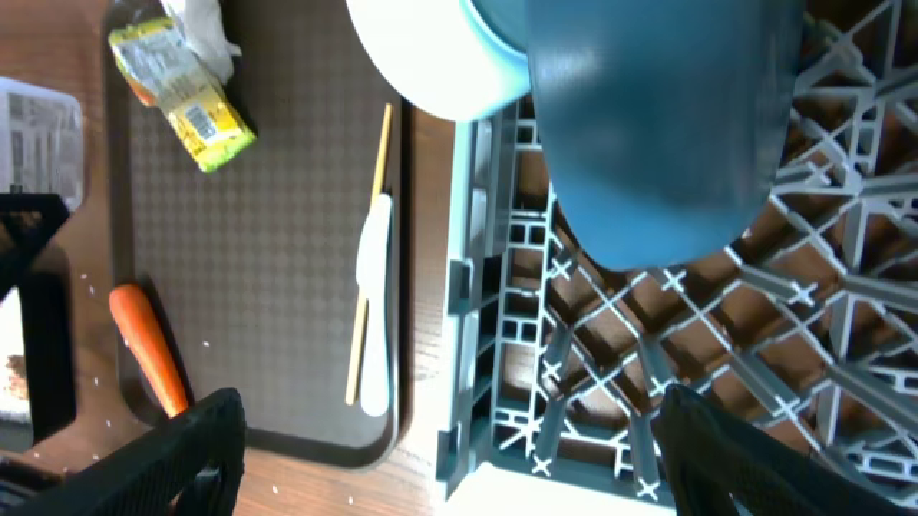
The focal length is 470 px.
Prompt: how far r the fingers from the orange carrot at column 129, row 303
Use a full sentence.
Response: The orange carrot at column 129, row 303 lies roughly 44.6 centimetres from the fingertips.

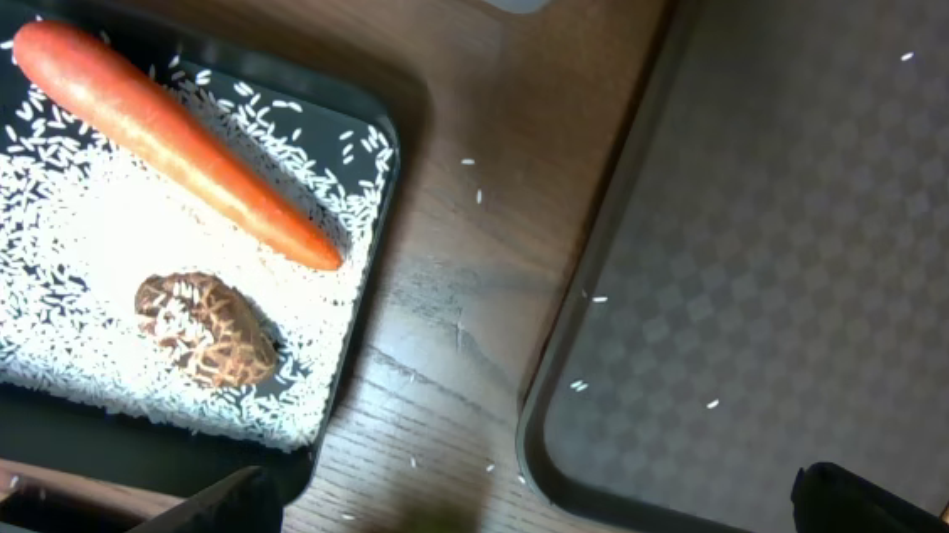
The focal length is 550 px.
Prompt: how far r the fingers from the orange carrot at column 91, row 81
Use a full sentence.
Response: The orange carrot at column 91, row 81 lies roughly 23.5 centimetres from the fingertips.

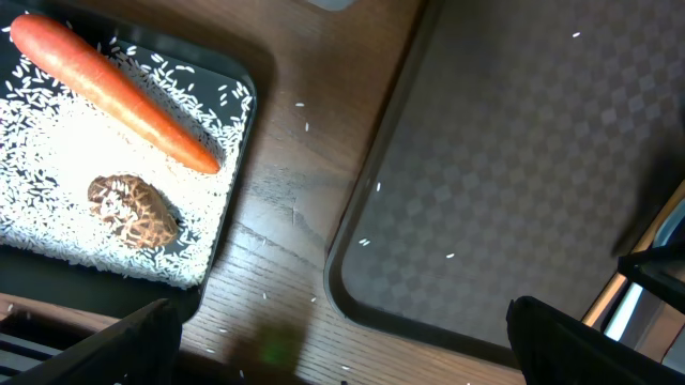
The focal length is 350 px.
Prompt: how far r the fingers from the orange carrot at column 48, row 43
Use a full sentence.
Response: The orange carrot at column 48, row 43 lies roughly 24.0 centimetres from the fingertips.

